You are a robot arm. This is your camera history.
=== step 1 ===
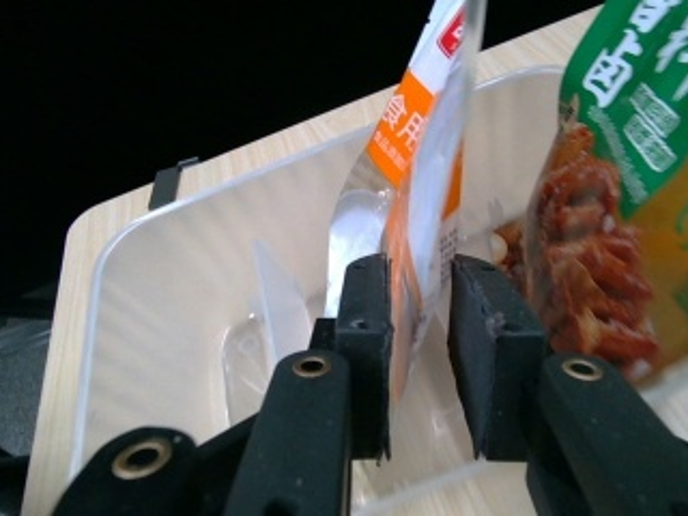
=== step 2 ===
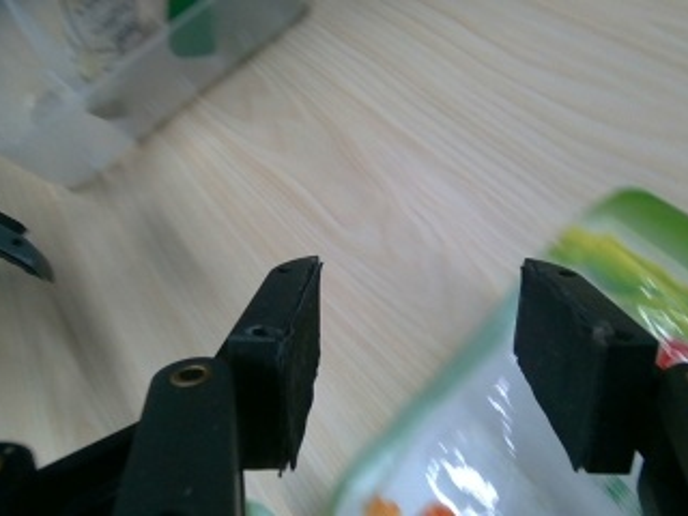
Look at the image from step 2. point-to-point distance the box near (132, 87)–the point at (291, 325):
26.8 centimeters.
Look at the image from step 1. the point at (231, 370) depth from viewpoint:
27.0 centimeters.
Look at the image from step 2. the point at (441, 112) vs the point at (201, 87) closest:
The point at (441, 112).
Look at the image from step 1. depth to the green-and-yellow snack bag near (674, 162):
12.8 centimeters.
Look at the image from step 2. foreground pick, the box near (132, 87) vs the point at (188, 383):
The point at (188, 383).
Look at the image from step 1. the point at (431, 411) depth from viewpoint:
22.6 centimeters.
